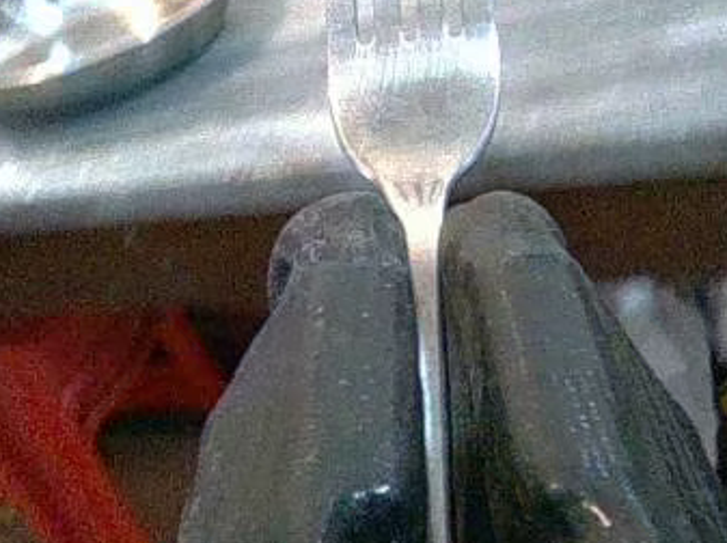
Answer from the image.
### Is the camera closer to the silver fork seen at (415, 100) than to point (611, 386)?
No

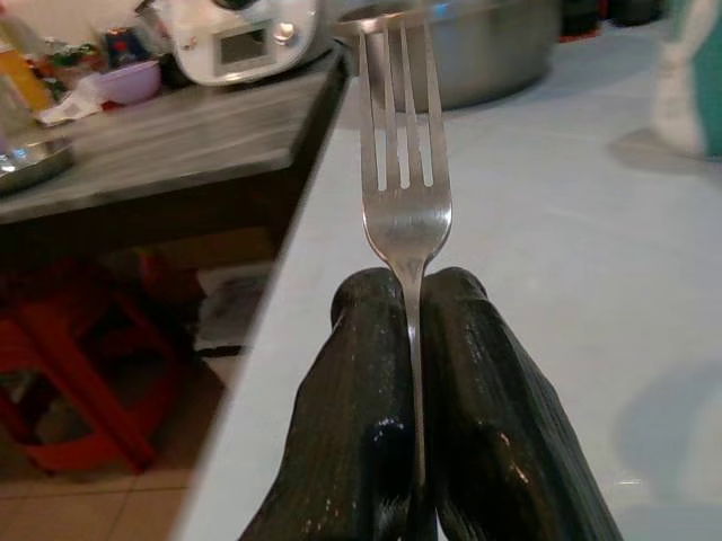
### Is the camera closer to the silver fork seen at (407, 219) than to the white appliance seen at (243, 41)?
Yes

